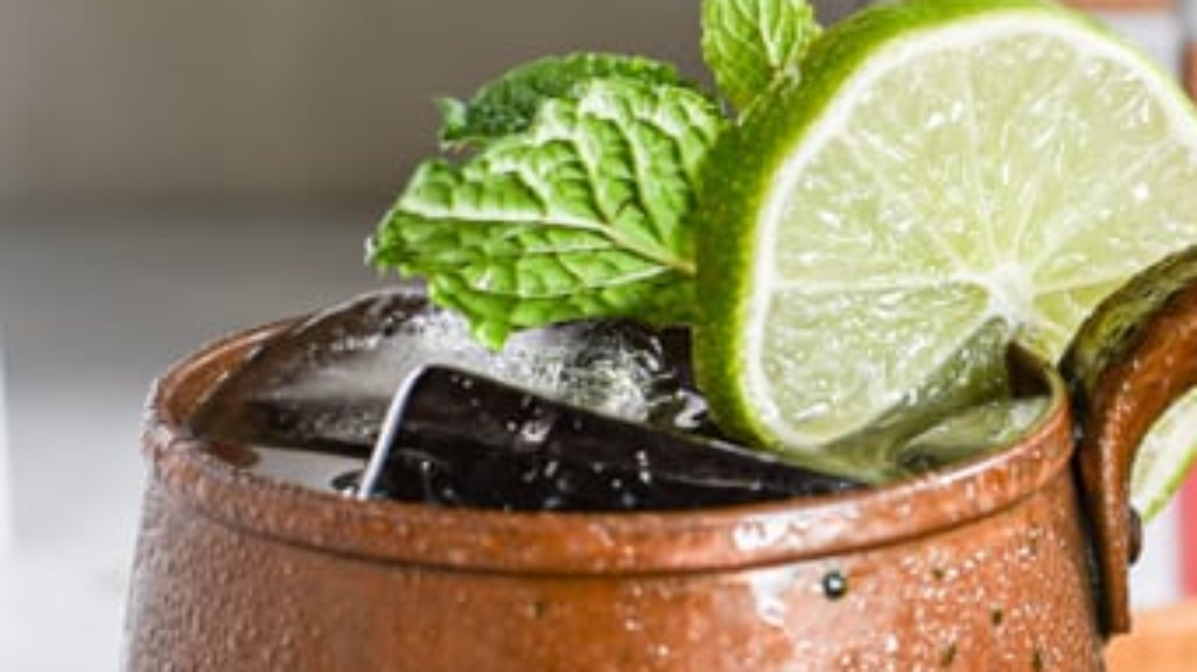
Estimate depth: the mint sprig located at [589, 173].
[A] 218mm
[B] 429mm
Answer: B
